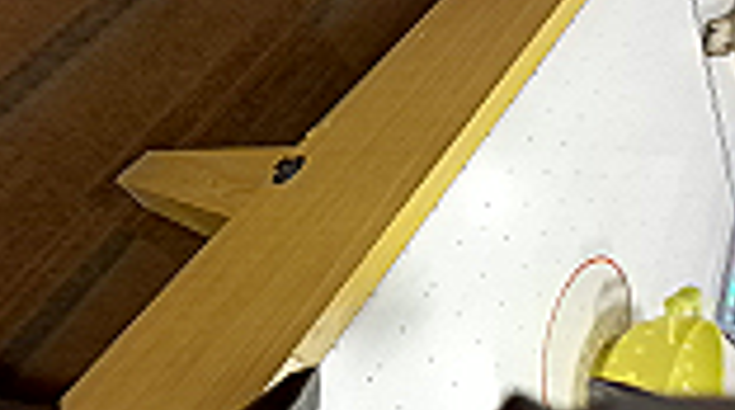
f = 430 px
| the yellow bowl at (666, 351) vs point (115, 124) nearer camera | the yellow bowl at (666, 351) |
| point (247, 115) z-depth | 94 cm |
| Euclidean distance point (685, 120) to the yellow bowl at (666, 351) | 23 cm |
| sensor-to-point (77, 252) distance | 78 cm |
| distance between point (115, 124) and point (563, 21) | 82 cm |
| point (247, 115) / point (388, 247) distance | 85 cm |
